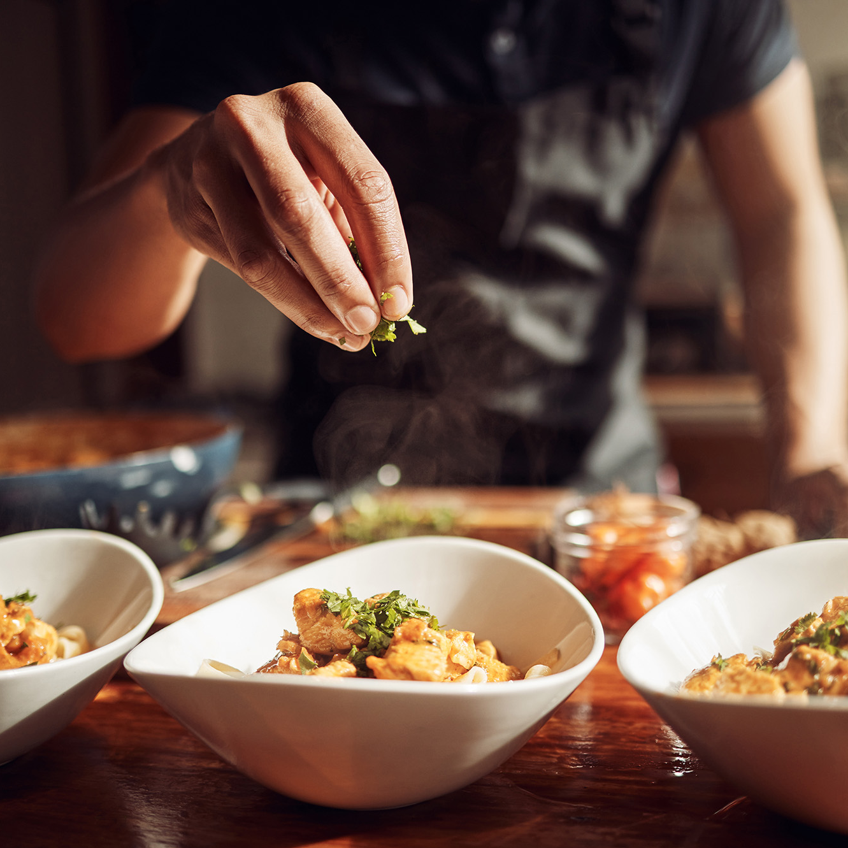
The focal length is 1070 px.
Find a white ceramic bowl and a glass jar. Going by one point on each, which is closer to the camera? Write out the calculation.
White ceramic bowl: at (376, 713), depth ≈ 40.9 cm
Glass jar: at (625, 552), depth ≈ 64.2 cm
Depths: 40.9 < 64.2
Closer to the camera: white ceramic bowl
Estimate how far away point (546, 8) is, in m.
0.968
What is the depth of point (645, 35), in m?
0.979
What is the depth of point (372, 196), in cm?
48.2
